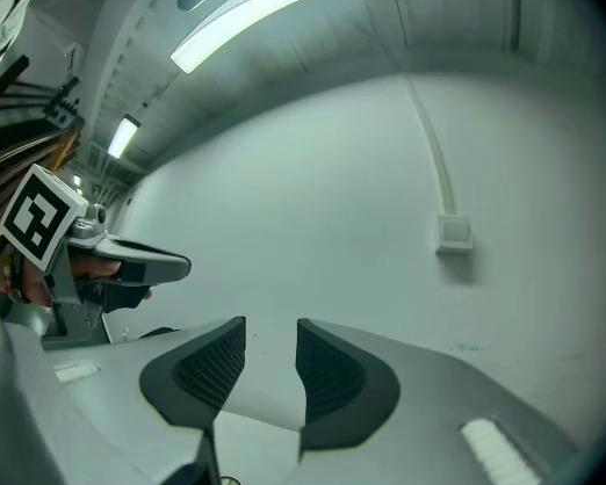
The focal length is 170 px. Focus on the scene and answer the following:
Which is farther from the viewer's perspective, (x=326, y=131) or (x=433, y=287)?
(x=326, y=131)

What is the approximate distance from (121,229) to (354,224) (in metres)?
2.961

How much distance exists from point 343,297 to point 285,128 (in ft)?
2.716

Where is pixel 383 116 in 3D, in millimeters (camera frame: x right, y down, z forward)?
(335, -488, 584)

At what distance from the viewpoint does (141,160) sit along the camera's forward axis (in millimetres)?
1935

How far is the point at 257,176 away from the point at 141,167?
2778mm

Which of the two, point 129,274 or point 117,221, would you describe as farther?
point 117,221

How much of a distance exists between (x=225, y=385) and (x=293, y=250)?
1.611 ft

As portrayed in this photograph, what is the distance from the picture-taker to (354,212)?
52.6cm

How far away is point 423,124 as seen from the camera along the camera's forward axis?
1.667 ft

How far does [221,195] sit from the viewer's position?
0.827 metres

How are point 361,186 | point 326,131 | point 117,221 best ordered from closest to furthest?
point 361,186, point 326,131, point 117,221

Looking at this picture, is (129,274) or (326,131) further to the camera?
(326,131)

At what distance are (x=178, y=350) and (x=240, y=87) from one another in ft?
5.772

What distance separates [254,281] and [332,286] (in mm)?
269

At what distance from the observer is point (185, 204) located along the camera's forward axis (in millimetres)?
976

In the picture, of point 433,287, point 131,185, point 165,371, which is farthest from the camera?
point 131,185

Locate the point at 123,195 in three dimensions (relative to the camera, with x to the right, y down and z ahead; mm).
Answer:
(-3550, -925, 2358)

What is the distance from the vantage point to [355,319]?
1.433 ft

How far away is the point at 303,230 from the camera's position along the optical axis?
577 millimetres

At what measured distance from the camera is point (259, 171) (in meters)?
0.763

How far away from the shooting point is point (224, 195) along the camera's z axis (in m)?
0.814

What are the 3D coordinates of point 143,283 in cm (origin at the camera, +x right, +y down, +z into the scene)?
(-14.9, 4.2, 12.4)
